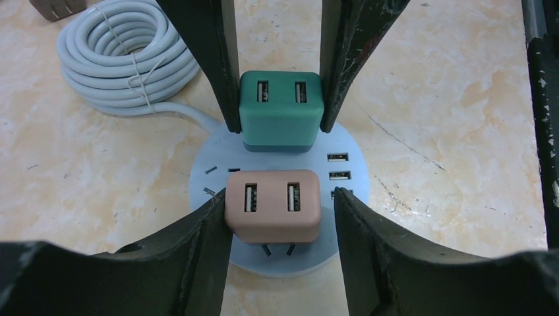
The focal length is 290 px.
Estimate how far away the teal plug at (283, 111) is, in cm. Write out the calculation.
True size ~ 3.8 cm
Endpoints: (239, 111), (323, 112)
Size in the image = sqrt((323 - 239)**2 + (112 - 111)**2) = 84 px
Depth = focal length * true size / size in the image = 290 * 3.8 / 84 = 13.1 cm
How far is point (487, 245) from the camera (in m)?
0.175
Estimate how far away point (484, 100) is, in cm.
21.9
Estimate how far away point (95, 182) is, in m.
0.208
